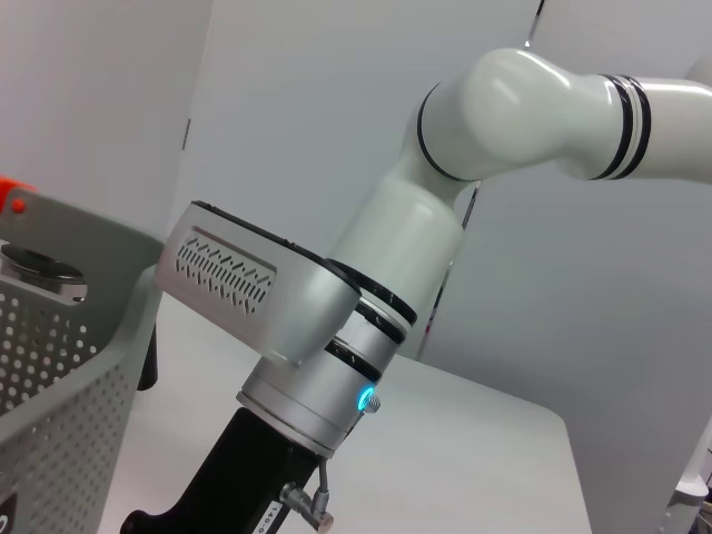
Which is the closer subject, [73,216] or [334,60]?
[73,216]

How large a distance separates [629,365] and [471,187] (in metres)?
0.318

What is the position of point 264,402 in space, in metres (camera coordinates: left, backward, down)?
(0.041, -0.327, 0.063)

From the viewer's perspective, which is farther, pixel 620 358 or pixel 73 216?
pixel 620 358

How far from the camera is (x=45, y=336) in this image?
0.442m

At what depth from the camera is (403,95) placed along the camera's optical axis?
0.877 metres

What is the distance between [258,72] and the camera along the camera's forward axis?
35.33 inches

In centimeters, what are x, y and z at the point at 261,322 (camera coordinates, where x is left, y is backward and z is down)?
(3.8, -29.7, 2.2)

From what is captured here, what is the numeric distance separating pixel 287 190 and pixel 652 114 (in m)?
0.611

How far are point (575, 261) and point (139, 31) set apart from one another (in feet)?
1.965

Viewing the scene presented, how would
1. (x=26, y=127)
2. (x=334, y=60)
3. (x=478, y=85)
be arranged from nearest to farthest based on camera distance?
(x=478, y=85)
(x=26, y=127)
(x=334, y=60)

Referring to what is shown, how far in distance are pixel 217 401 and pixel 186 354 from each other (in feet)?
0.312

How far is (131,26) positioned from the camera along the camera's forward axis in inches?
28.55

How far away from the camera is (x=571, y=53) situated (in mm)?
840

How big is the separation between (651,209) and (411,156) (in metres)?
0.601

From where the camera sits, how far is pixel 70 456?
1.083ft

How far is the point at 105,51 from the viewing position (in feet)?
2.274

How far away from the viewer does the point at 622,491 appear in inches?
37.40

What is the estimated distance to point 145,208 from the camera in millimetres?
888

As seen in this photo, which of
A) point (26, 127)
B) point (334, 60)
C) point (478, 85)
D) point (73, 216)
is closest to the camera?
point (478, 85)

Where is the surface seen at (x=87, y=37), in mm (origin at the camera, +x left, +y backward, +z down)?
(252, -659, -226)

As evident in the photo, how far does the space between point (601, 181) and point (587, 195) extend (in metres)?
0.023

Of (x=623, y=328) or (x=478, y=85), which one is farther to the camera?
(x=623, y=328)
